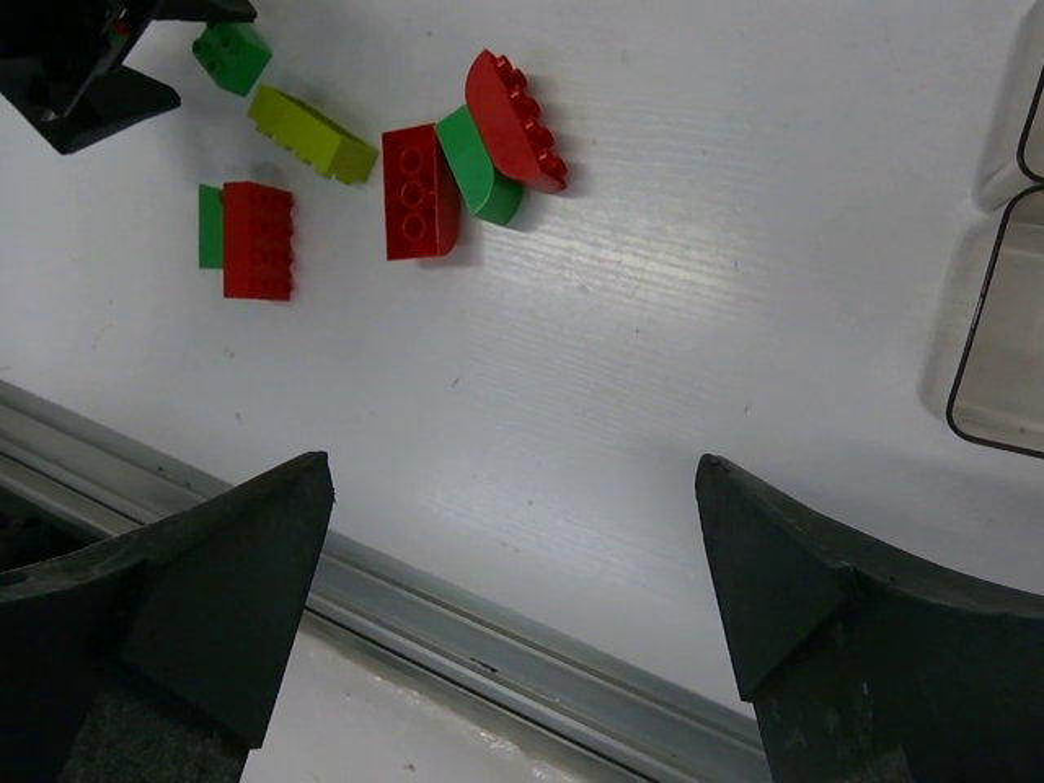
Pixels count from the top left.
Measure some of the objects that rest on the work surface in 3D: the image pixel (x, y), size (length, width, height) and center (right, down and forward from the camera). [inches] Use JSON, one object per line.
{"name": "red toy block", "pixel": [506, 116], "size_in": [2.5, 1.0, 1.2], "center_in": [0.0, -4.7, 11.5]}
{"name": "red toy block", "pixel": [258, 227], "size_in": [2.4, 0.9, 1.2], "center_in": [-5.7, -3.3, 14.3]}

